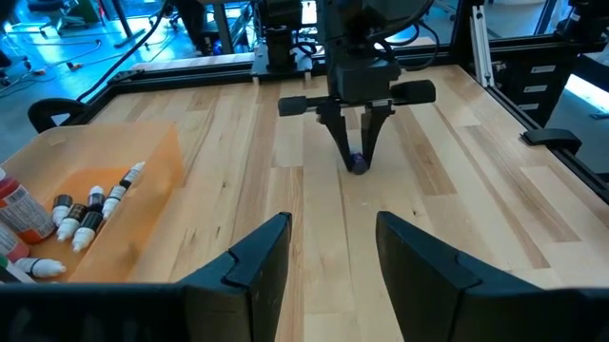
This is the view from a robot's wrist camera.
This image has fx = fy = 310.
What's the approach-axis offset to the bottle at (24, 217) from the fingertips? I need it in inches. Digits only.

7.5

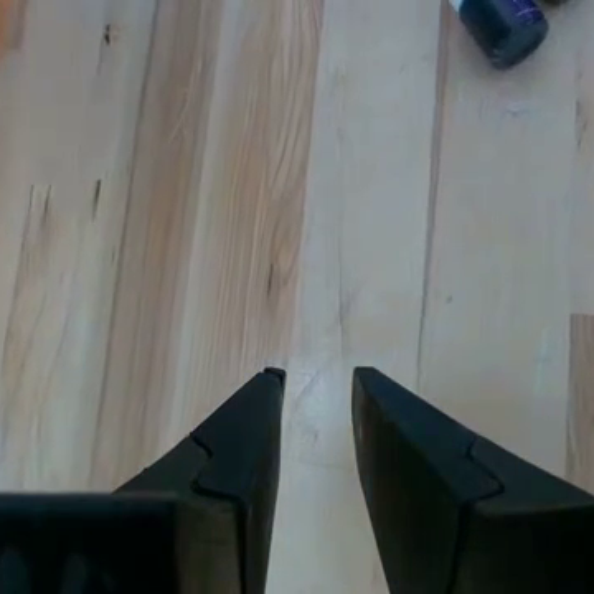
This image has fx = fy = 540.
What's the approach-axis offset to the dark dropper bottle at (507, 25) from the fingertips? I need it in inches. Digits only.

3.5

